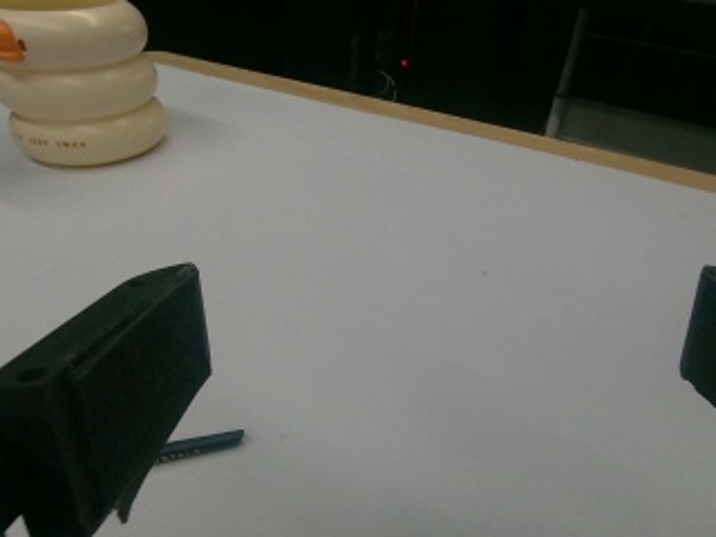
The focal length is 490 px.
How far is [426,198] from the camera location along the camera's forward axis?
0.332 meters

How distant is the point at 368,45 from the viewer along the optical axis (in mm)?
1830

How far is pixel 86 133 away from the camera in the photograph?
342 millimetres

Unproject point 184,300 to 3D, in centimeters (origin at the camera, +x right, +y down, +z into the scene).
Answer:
(-2.9, 0.5, 8.4)

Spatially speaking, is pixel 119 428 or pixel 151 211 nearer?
pixel 119 428

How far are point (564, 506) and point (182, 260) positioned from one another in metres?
0.216

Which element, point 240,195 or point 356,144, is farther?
point 356,144

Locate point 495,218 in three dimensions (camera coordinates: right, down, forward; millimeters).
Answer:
(90, -33, 311)

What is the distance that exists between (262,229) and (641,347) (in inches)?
8.44

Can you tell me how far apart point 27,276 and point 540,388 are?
0.255 meters

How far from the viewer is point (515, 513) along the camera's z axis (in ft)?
0.517

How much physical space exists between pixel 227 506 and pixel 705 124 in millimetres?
1655

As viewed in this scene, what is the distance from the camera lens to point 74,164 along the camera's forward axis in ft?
1.164

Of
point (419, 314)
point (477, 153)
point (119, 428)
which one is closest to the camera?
point (119, 428)

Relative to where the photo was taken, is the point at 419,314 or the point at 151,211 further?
the point at 151,211

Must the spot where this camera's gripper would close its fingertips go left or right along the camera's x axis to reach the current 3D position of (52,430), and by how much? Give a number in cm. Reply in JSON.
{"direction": "left", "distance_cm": 5.4}

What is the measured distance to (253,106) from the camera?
0.471 meters

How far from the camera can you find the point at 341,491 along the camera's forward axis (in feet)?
0.543

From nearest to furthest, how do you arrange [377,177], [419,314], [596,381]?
1. [596,381]
2. [419,314]
3. [377,177]

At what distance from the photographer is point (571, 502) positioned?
0.160 meters

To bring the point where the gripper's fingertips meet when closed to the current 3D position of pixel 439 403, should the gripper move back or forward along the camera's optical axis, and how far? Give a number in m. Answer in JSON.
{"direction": "forward", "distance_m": 0.083}

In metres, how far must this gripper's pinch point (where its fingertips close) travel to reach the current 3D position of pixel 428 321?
0.123

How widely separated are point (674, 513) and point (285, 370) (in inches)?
6.04

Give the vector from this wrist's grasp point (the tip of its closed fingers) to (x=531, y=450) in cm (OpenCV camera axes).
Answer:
(4.5, 6.2, 6.5)

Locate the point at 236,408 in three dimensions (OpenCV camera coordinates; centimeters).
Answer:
(-4.7, 5.4, 19.4)

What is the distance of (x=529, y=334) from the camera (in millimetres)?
224

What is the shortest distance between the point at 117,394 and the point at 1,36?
12.94 inches
